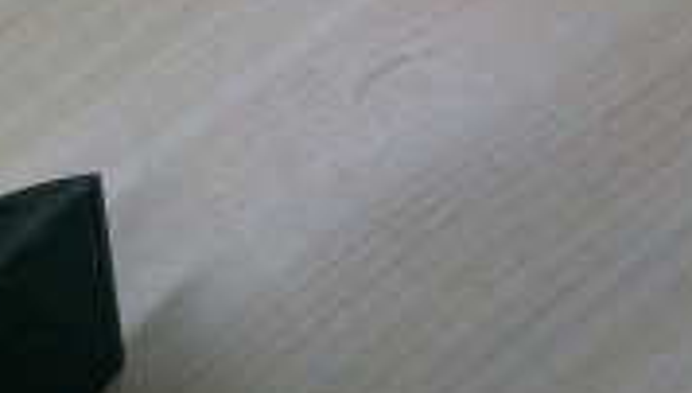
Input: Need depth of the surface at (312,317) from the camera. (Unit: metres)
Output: about 0.103 m
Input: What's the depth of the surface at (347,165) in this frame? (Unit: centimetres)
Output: about 11.0 cm
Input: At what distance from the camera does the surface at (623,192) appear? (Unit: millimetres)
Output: about 104 mm
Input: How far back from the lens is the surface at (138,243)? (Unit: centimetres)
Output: about 10.9 cm
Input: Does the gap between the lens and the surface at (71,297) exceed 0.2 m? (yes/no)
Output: no
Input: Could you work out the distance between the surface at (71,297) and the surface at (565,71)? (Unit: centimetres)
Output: about 6.9 cm
